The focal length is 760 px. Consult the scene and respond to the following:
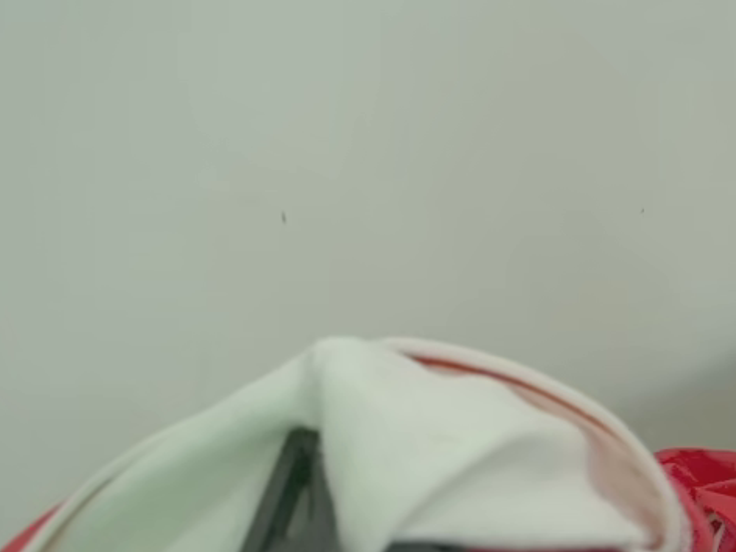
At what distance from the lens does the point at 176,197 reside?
1.909 ft

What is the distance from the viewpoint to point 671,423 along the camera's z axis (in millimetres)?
822

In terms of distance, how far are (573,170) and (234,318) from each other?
0.461 metres

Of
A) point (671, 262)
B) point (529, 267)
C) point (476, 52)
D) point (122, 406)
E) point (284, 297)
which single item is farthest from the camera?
point (671, 262)

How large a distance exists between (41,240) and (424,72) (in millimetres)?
380

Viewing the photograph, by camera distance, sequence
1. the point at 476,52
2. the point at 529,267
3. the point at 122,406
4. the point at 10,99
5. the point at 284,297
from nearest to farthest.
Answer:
the point at 10,99 < the point at 122,406 < the point at 284,297 < the point at 476,52 < the point at 529,267

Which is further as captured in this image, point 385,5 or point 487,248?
point 487,248

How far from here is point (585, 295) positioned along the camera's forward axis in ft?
3.163

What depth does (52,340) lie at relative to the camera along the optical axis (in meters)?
0.530

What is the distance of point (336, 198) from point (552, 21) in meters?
0.324

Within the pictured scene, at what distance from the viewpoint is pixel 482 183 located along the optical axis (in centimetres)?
80.4

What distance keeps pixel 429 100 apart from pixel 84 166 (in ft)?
1.104

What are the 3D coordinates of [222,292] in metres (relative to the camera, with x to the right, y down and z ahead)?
(-0.119, 0.014, 0.619)

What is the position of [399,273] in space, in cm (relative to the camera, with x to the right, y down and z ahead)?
(3.0, -0.1, 75.1)

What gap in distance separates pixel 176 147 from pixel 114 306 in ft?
0.418

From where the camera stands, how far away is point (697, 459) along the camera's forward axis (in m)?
0.590

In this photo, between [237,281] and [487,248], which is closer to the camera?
[237,281]

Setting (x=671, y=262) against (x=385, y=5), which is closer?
(x=385, y=5)

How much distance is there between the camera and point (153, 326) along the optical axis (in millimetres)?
583

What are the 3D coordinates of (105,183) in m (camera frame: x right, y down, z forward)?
(-0.186, -0.065, 0.542)

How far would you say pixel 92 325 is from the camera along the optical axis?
1.802 ft

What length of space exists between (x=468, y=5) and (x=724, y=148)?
55.6 cm

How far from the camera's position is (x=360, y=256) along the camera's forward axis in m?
0.713
